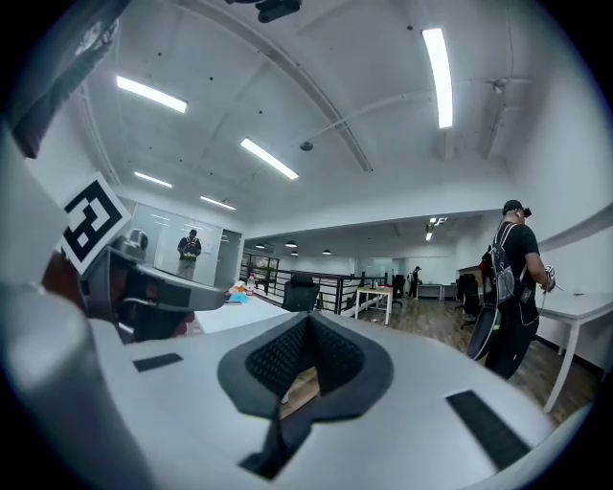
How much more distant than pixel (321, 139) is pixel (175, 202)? About 4.9 ft.
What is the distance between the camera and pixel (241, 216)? About 20.0 ft.
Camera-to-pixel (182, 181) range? About 14.0 ft.
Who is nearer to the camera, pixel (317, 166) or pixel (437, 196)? Pixel (437, 196).
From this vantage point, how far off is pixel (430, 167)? About 7.4 ft.
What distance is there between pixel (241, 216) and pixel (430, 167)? About 22.1 ft.
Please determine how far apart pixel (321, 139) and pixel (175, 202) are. About 17.9 ft.
